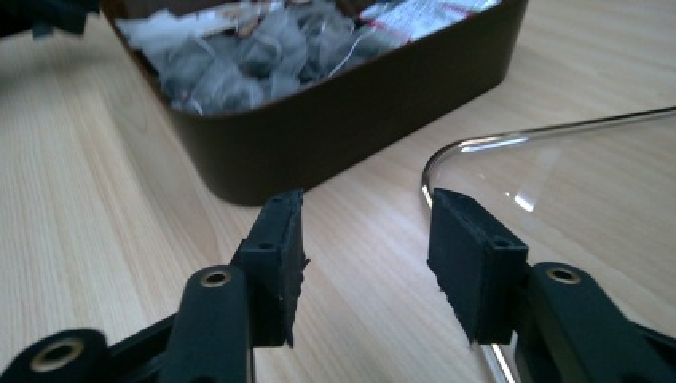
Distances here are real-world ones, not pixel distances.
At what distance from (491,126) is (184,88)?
19.2cm

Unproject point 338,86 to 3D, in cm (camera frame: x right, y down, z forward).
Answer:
(0.1, -5.1, 17.0)

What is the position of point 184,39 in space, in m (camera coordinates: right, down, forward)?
(-0.102, -0.101, 0.229)

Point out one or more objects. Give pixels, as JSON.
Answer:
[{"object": "clear lid", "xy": [558, 192]}]

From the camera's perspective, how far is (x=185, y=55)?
0.210 m

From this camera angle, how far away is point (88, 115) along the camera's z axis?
0.278 meters

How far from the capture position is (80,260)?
0.597 feet

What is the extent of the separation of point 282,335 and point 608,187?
0.643 feet

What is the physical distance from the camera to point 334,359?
5.46 inches

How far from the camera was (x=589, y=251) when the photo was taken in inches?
6.34

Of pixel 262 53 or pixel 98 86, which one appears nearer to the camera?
pixel 262 53

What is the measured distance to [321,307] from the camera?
0.505 ft

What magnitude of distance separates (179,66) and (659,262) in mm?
266

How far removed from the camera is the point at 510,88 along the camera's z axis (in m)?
0.255

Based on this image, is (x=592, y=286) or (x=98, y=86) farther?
(x=98, y=86)

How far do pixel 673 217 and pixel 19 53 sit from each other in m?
0.580

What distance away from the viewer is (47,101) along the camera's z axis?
0.987ft

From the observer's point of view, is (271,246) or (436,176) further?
(436,176)
